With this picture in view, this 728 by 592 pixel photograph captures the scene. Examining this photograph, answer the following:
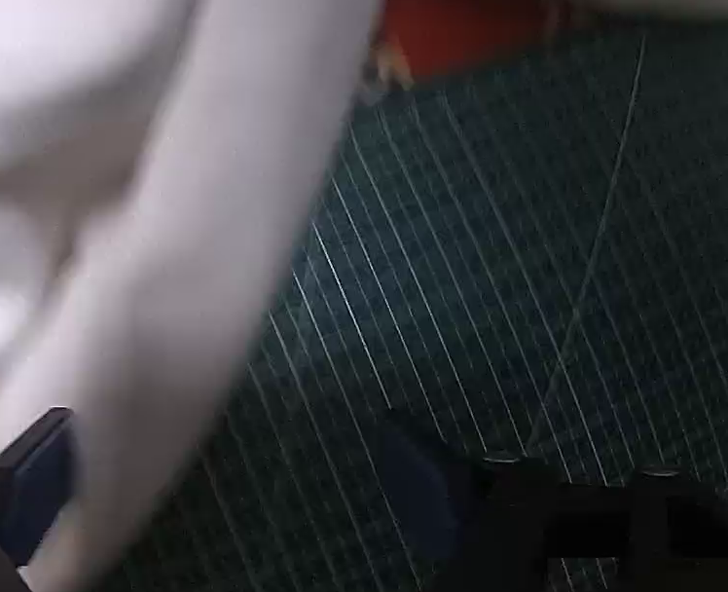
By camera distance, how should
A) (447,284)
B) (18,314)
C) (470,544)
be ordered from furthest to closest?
1. (447,284)
2. (18,314)
3. (470,544)

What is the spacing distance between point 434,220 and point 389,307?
0.092 feet

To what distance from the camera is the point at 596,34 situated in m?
0.224

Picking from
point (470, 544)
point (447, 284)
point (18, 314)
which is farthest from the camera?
point (447, 284)

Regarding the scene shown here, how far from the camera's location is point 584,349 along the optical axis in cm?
20.5

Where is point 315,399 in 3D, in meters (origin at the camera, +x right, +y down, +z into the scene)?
(-0.012, 0.028, 0.193)

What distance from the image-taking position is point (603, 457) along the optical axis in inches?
7.91

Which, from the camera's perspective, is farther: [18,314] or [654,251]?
[654,251]

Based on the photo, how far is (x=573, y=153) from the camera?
216mm

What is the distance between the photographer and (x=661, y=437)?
0.204m

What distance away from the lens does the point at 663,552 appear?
8.1 cm

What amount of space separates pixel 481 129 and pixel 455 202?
0.081 ft

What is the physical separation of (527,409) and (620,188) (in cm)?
7.4

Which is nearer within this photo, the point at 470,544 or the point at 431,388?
the point at 470,544

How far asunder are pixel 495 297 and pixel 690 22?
5.10 inches

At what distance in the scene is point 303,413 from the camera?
7.55 inches

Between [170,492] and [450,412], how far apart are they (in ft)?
0.254

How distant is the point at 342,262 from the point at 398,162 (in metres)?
0.034

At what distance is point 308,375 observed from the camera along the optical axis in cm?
19.4

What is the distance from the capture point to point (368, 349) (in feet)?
0.647

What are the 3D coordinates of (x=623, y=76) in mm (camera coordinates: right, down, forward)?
(88, -70, 223)

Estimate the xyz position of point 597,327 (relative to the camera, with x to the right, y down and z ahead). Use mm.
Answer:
(69, 10, 207)

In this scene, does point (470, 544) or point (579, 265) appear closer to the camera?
point (470, 544)
